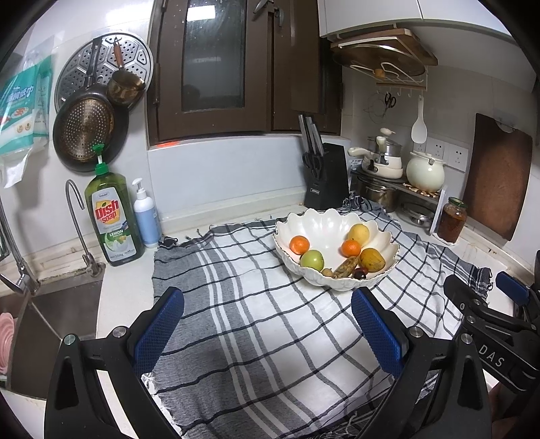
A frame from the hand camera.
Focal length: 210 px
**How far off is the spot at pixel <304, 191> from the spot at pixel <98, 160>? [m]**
0.683 meters

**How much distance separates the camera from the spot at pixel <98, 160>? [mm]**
368 millimeters

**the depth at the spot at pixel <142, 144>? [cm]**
43.6 centimeters

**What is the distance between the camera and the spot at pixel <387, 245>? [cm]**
43.2 centimeters

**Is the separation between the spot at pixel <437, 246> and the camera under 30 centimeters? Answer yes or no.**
no

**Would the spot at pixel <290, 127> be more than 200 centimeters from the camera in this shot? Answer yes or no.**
no

